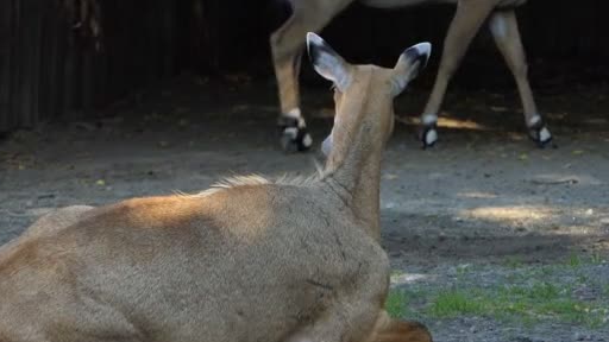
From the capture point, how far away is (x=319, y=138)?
29689 mm

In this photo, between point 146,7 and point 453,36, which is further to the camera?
point 146,7

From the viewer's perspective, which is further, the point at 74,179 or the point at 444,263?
the point at 74,179

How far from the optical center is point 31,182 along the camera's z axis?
25.4 m

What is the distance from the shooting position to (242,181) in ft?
44.2

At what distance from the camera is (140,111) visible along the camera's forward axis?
3238 centimetres

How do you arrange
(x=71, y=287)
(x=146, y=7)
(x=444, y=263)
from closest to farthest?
(x=71, y=287)
(x=444, y=263)
(x=146, y=7)

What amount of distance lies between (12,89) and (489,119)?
4.86m

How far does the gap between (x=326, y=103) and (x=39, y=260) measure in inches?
808

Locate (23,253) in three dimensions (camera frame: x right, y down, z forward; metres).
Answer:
(-1.07, 0.31, 12.58)

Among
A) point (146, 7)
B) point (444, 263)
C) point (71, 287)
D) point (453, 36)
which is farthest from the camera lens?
point (146, 7)

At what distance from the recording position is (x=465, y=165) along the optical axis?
26.3m

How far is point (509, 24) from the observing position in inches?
1147

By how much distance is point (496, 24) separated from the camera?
29.3 meters

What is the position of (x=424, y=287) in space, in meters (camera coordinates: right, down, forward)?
(0.62, 0.60, 17.08)

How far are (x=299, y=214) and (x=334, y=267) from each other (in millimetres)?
299

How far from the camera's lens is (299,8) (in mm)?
28333

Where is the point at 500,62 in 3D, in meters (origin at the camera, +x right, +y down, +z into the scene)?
(2.20, -1.23, 37.29)

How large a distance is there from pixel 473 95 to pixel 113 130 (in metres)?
4.93

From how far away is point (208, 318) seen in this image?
12.4 meters

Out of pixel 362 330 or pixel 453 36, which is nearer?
pixel 362 330

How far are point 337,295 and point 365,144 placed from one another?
3.34ft

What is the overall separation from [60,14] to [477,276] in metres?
13.3
